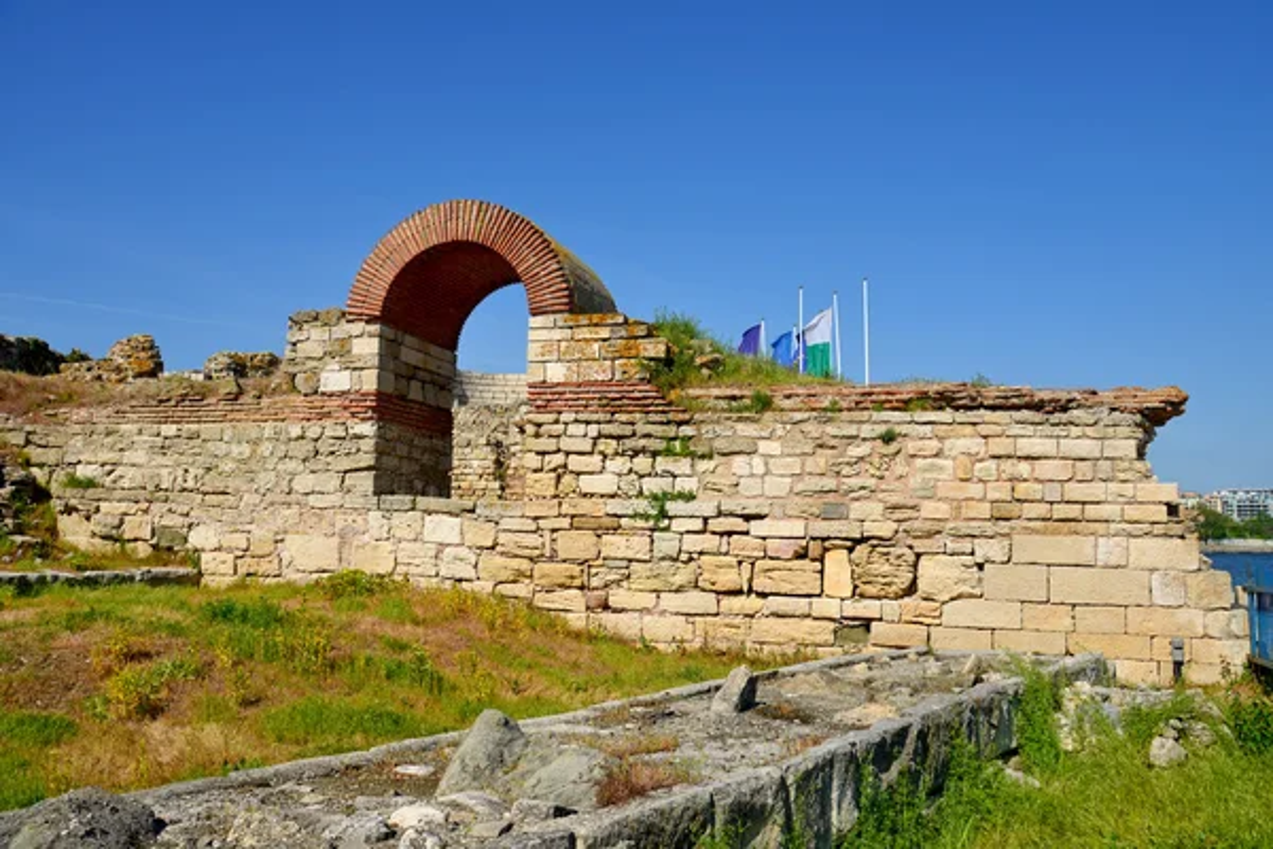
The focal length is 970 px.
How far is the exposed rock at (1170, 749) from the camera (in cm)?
602.3
